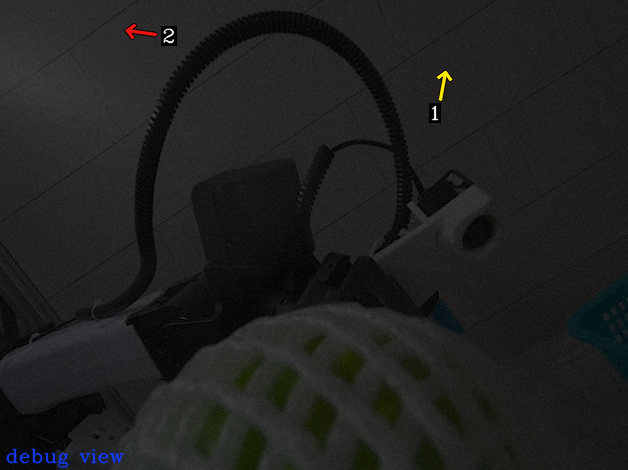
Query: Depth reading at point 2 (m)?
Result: 0.693 meters.
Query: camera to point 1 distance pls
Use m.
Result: 0.681 meters.
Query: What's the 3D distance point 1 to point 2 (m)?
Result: 0.449 meters.
